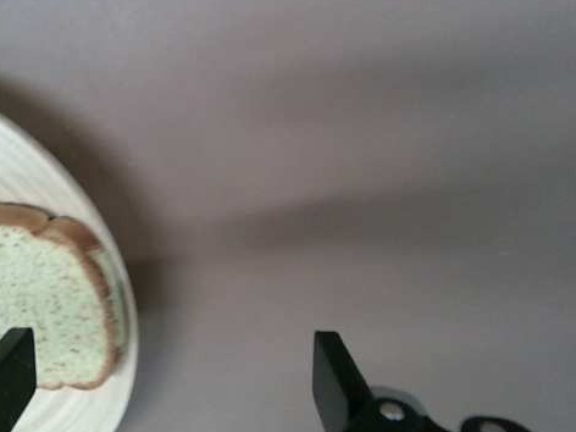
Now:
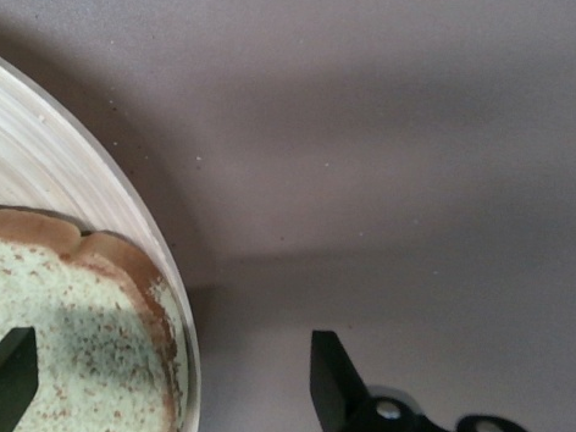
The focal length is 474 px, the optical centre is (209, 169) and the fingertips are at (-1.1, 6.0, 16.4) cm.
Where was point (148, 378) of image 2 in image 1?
[93, 310]
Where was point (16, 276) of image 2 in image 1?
[6, 247]
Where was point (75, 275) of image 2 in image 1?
[41, 244]
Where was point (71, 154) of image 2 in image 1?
[37, 166]
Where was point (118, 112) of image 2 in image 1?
[73, 134]
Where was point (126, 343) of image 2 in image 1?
[77, 287]
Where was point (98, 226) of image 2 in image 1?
[59, 213]
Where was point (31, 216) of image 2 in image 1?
[14, 208]
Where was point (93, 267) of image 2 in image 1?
[51, 239]
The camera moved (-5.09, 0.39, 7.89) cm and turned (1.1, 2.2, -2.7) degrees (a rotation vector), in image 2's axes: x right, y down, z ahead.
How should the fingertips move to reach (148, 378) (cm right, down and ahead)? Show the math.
Same point in image 1: (93, 310)
Lens distortion: small
With the camera's turn undone = (93, 310) rotated by (-1.1, -2.2, 2.7) degrees = (66, 315)
Disparity in x = 66 - 148 = -82 px
Pixels from centre = 66 - 209 = -143 px
Depth = (focal length * move right - pixels from centre * move ahead) / disparity = (474 * (-5.09) - (-143) * 7.89) / (-82) = (-2412.66 - (-1128.27)) / (-82) = -1284.39 / (-82) = 15.7 cm
Right of the camera = (x - centre x) * depth / focal length = (148 - 209) * 15.7 / 474 = -2.0 cm
Down from the camera = (y - centre y) * depth / focal length = (378 - 169) * 15.7 / 474 = 6.9 cm
Offset = (right, down, depth) - fingertips = (-2.0, 6.9, 15.7) - (-1.1, 6.0, 16.4) = (-0.9, 0.9, -0.7) cm
Between the fingers? yes
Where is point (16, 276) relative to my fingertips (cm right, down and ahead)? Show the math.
Same point in image 1: (6, 247)
Lens distortion: small
With the camera's turn undone = (6, 247) rotated by (-1.1, -2.2, 2.7) degrees = (-20, 248)
Disparity in x = -20 - 16 = -36 px
Pixels from centre = -20 - 209 = -229 px
Depth = (focal length * move right - pixels from centre * move ahead) / disparity = (474 * (-5.09) - (-229) * 7.89) / (-36) = (-2412.66 - (-1806.81)) / (-36) = -605.85 / (-36) = 16.8 cm
Right of the camera = (x - centre x) * depth / focal length = (16 - 209) * 16.8 / 474 = -6.8 cm
Down from the camera = (y - centre y) * depth / focal length = (276 - 169) * 16.8 / 474 = 3.8 cm
Offset = (right, down, depth) - fingertips = (-6.8, 3.8, 16.8) - (-1.1, 6.0, 16.4) = (-5.7, -2.2, 0.4) cm
Between the fingers? no
